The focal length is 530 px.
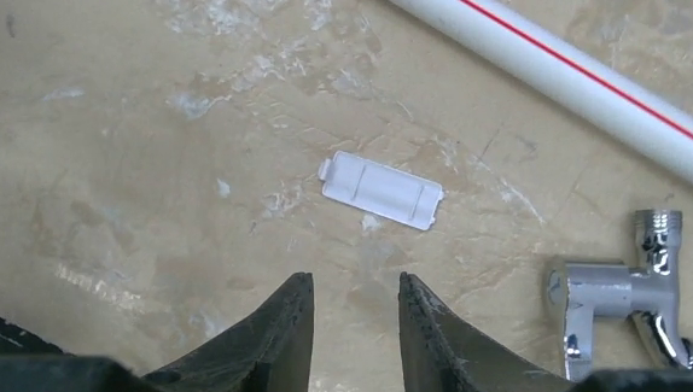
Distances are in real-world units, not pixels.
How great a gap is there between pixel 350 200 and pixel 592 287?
4.57 inches

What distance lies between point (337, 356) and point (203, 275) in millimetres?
78

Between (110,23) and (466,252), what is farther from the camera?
(110,23)

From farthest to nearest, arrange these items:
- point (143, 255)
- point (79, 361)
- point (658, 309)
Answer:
point (143, 255), point (658, 309), point (79, 361)

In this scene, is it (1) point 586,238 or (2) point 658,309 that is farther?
(1) point 586,238

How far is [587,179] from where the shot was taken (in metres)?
0.250

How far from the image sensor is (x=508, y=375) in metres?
0.074

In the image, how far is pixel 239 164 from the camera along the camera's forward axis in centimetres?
26.8

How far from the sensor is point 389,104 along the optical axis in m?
0.263

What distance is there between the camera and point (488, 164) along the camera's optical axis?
0.255 metres

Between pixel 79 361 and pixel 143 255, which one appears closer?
pixel 79 361

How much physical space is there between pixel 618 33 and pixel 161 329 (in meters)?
0.272

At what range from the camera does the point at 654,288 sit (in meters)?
0.221

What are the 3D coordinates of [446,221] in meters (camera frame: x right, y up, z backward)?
(0.049, -0.012, -0.255)

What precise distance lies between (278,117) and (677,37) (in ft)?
0.664

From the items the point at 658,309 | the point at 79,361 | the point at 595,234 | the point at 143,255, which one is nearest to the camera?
the point at 79,361

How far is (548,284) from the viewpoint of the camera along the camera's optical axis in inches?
9.43

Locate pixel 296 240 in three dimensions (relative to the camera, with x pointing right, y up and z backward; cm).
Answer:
(-2.5, -2.2, -26.2)

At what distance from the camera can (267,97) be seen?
269 millimetres

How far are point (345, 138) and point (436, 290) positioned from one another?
8.7cm

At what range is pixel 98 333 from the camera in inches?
10.57

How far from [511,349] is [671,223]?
0.301ft

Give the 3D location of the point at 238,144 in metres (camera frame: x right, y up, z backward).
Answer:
(-0.055, 0.026, -0.269)
